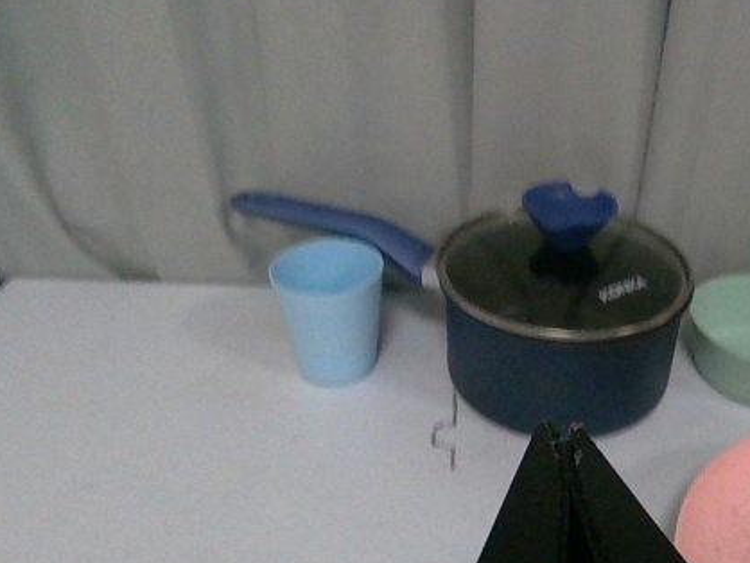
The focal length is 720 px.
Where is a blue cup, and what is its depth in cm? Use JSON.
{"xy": [340, 275], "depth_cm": 51.7}
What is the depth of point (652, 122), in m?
0.51
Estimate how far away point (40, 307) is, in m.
0.58
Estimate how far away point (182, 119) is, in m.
0.50
